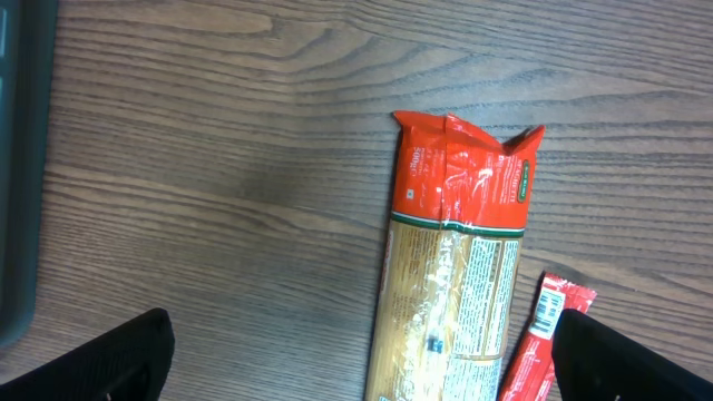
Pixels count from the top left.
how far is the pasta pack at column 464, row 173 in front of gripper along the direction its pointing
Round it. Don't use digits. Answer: twelve centimetres
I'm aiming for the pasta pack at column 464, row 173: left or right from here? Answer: right
